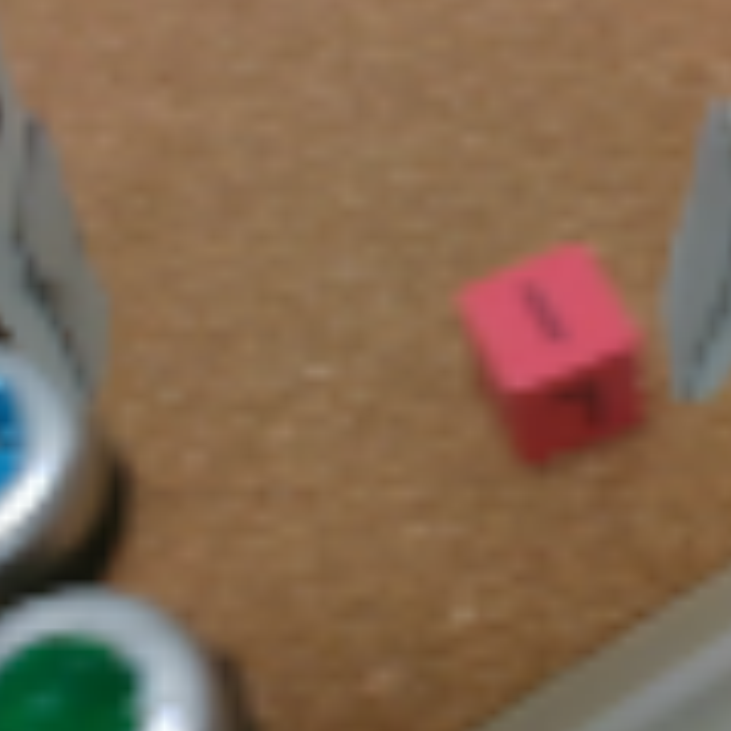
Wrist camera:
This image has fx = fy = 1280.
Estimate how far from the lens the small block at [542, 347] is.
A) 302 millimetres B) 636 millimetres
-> A) 302 millimetres
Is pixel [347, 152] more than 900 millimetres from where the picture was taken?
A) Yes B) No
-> B) No
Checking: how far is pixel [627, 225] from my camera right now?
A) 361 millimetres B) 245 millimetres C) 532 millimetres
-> A) 361 millimetres
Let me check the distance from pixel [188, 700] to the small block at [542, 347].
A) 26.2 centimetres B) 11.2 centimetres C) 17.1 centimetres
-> B) 11.2 centimetres
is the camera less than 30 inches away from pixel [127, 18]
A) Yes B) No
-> A) Yes
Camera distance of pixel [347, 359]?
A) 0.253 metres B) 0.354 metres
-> B) 0.354 metres
